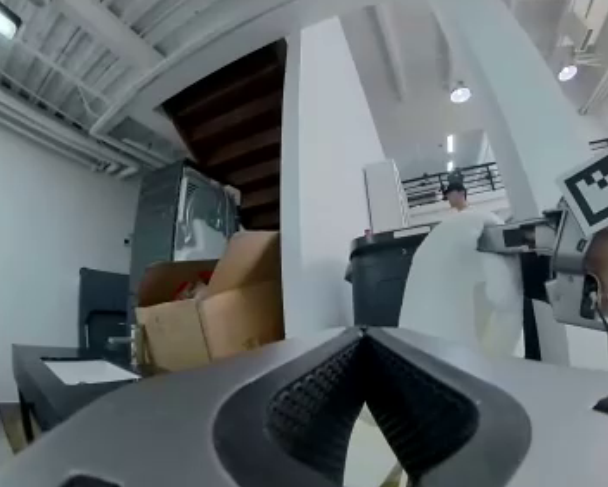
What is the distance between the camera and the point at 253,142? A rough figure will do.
2.3 m.
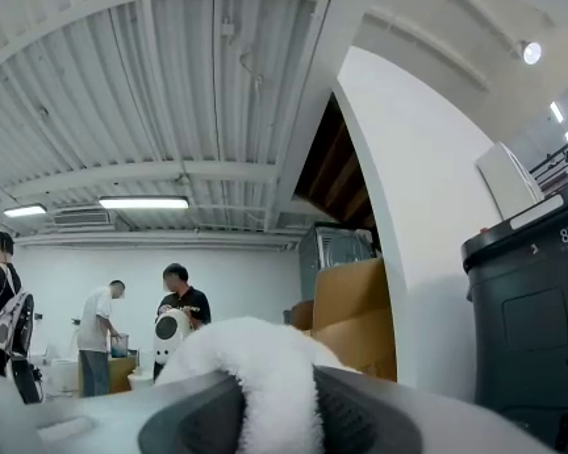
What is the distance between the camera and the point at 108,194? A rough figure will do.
2.4 m.
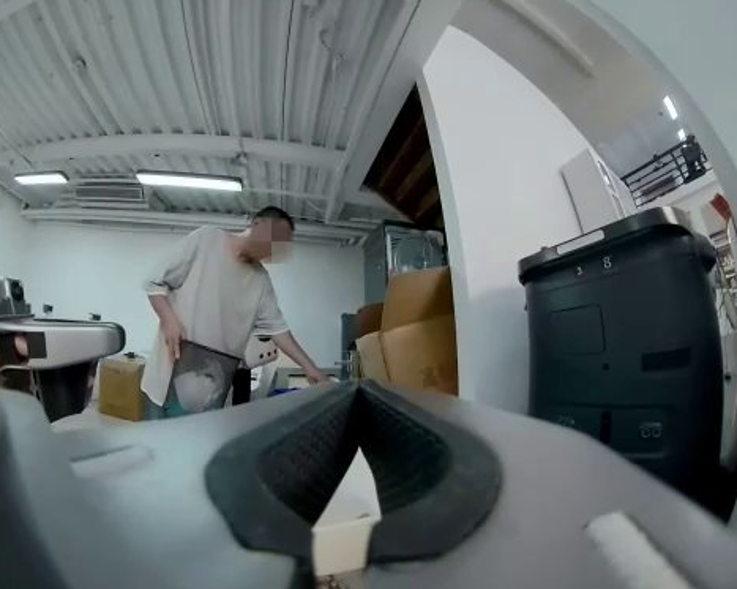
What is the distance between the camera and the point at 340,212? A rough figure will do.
3.1 m.
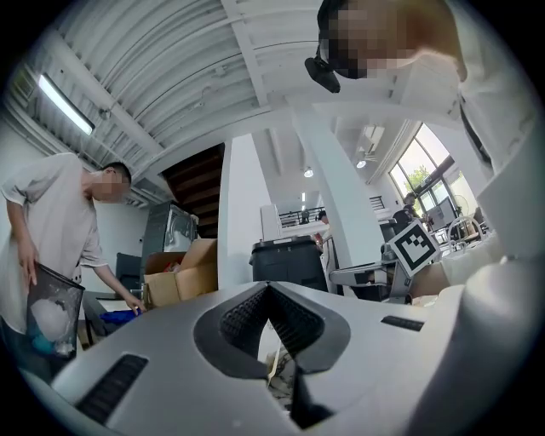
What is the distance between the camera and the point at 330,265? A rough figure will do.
1.2 m.
